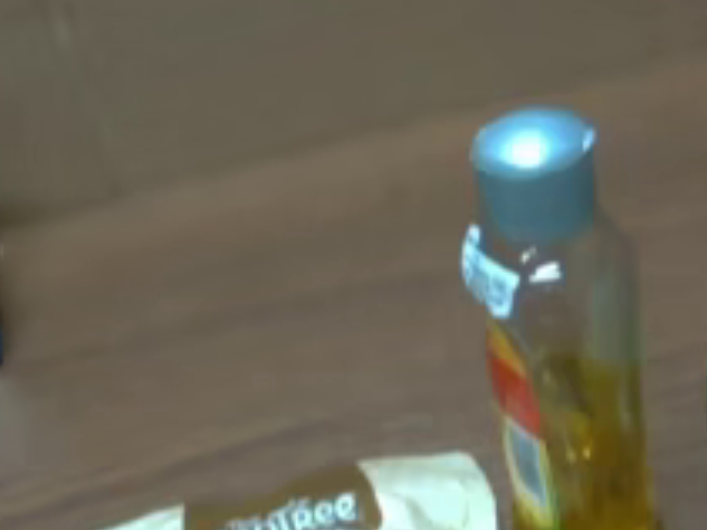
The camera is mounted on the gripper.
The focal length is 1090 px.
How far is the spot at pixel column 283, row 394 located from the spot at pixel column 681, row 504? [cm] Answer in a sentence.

A straight line from the spot at pixel column 283, row 394 to the spot at pixel column 681, row 504 would be 17.9 centimetres long.

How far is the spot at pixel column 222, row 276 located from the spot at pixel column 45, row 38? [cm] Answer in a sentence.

A straight line from the spot at pixel column 222, row 276 to the spot at pixel column 45, row 38 would be 18.6 centimetres long.

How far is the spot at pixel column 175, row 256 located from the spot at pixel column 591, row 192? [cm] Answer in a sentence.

A straight line from the spot at pixel column 175, row 256 to the spot at pixel column 591, row 192 would be 35.9 centimetres long.

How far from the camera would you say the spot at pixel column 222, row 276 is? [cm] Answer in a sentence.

The z-distance from the camera to the spot at pixel column 222, row 276 is 58.7 centimetres.

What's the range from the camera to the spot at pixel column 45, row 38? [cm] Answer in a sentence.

Judging by eye, the spot at pixel column 45, row 38 is 63.8 centimetres from the camera.

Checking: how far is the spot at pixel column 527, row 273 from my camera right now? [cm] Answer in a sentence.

The spot at pixel column 527, row 273 is at a depth of 30.1 centimetres.

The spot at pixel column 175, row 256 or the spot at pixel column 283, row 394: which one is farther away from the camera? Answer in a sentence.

Between the spot at pixel column 175, row 256 and the spot at pixel column 283, row 394, the more distant from the lens is the spot at pixel column 175, row 256.

